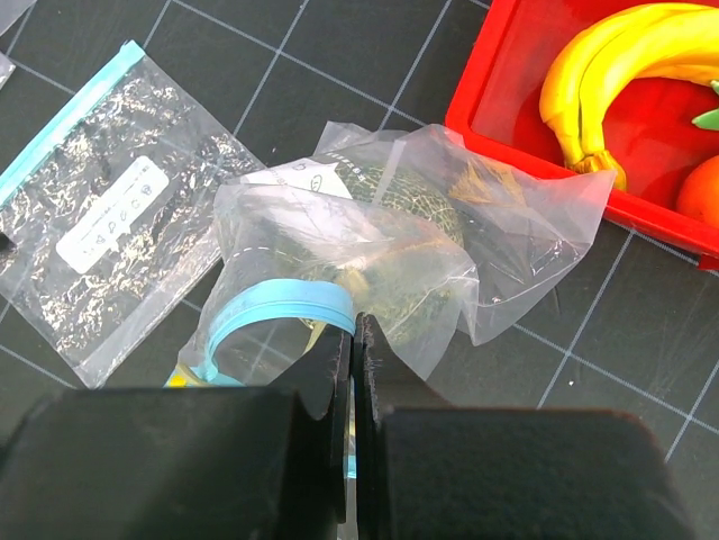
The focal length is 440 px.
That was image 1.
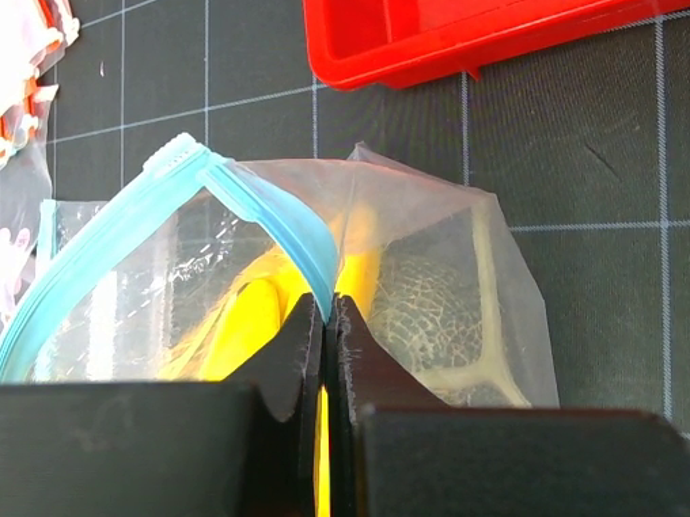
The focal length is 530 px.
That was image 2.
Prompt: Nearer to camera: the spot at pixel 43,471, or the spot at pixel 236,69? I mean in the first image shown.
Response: the spot at pixel 43,471

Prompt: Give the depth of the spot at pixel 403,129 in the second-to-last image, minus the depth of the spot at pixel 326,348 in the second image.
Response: 0.243 m

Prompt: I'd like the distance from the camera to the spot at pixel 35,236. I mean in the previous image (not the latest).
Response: roughly 0.366 m

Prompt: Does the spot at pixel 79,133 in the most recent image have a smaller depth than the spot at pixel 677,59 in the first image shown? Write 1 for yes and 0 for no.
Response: 0

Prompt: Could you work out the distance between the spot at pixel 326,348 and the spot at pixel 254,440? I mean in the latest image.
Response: roughly 0.071 m

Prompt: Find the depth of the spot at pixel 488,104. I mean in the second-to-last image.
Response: roughly 0.345 m

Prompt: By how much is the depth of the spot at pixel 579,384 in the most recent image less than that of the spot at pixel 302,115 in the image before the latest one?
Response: 0.058 m

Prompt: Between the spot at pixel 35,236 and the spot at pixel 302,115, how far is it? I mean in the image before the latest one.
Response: roughly 0.247 m

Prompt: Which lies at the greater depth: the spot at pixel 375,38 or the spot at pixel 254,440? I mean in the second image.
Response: the spot at pixel 375,38

